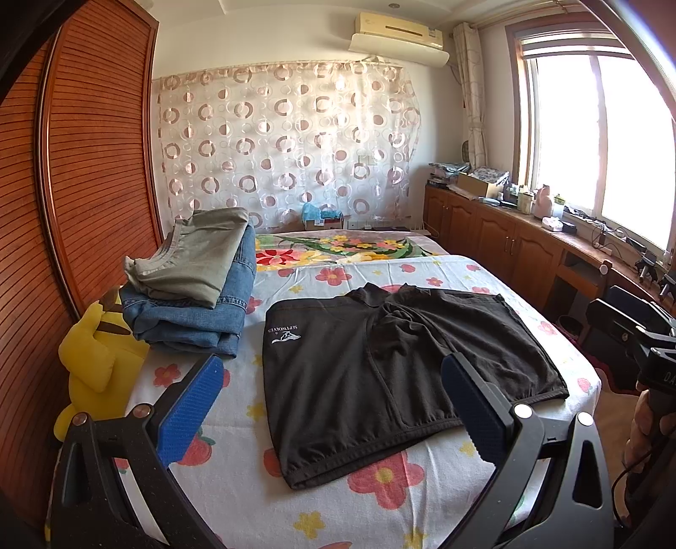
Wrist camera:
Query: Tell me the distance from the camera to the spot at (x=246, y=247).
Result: About 0.39 m
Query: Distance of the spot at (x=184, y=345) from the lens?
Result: About 0.29 m
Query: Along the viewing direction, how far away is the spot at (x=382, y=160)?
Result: About 1.98 m
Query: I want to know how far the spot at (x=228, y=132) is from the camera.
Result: About 1.67 m
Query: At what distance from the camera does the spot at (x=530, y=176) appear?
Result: About 1.46 m
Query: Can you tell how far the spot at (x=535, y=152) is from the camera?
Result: About 1.35 m
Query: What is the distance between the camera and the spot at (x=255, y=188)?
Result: About 1.93 m
